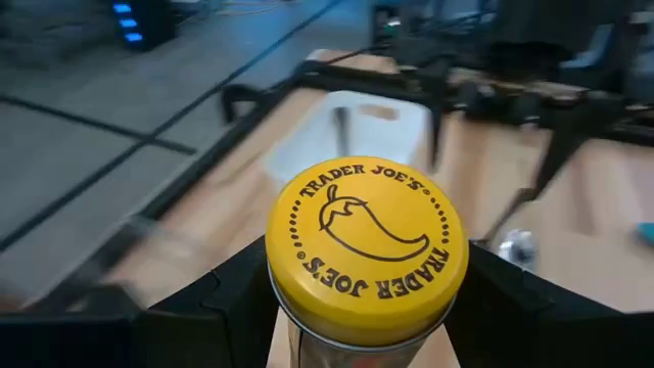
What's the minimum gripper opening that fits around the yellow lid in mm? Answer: 45 mm
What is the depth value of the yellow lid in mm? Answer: 73 mm
